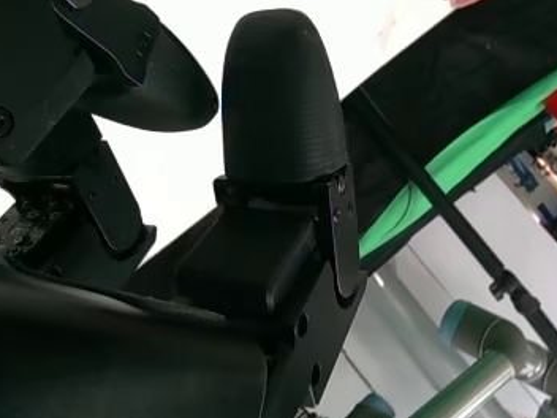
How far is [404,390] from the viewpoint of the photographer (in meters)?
1.925

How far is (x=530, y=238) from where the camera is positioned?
4.970 ft

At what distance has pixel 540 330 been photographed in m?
0.703

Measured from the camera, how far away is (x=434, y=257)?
1.543 metres

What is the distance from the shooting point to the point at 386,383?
192.7cm

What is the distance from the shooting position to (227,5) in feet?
0.964

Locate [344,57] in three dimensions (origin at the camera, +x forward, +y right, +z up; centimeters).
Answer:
(47.1, 5.0, 11.5)

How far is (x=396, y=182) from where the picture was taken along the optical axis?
888 millimetres

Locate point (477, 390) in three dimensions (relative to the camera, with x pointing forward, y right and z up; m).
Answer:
(1.132, 0.356, -0.324)

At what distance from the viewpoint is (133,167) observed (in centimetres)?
37.8

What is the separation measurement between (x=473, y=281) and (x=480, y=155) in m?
0.652

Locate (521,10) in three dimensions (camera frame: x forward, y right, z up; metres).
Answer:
(0.821, 0.325, 0.266)

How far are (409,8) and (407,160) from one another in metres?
0.374

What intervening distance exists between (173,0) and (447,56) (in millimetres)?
628

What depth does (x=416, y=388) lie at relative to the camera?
192.0 cm
